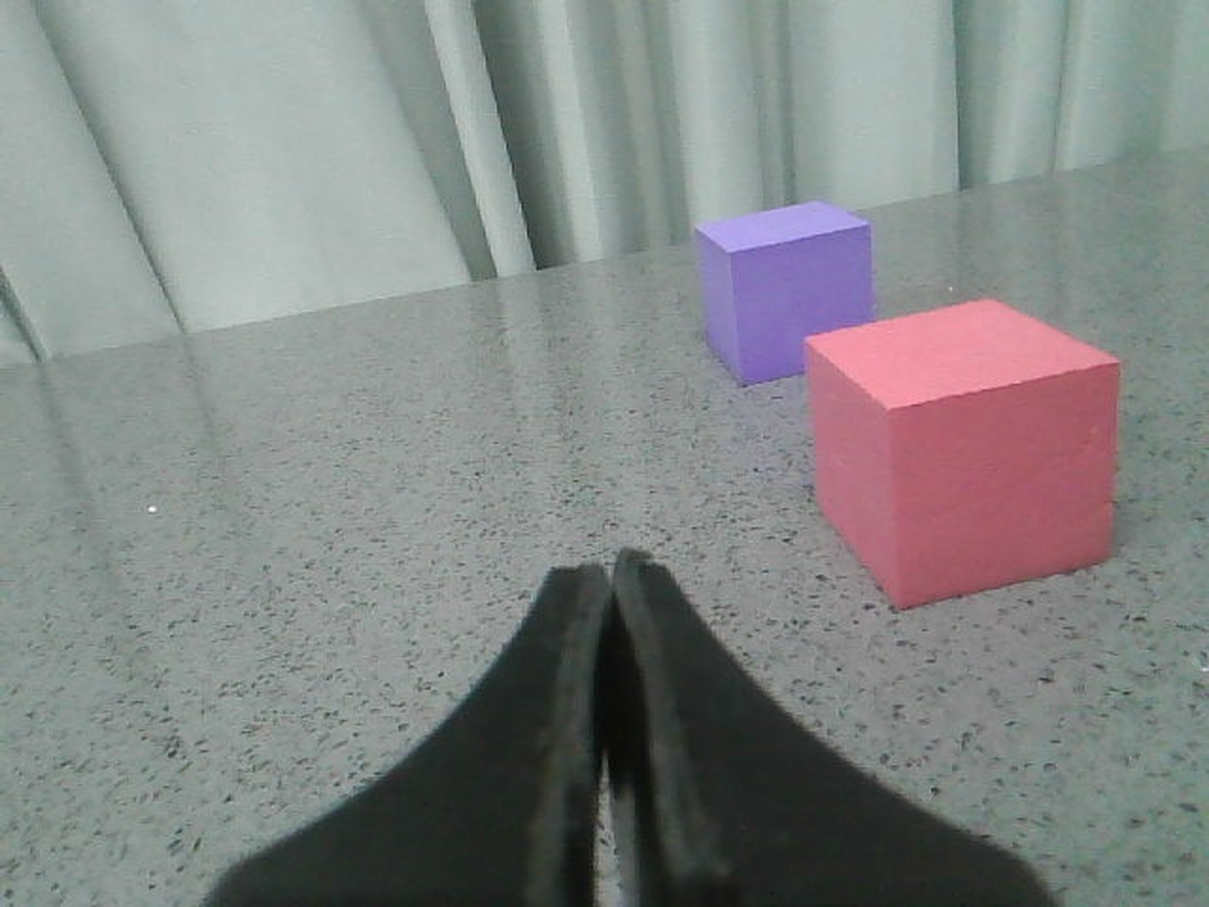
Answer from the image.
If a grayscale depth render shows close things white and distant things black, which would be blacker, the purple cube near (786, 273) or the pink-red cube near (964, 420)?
The purple cube
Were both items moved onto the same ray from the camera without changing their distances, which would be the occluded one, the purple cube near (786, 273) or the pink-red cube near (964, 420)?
The purple cube
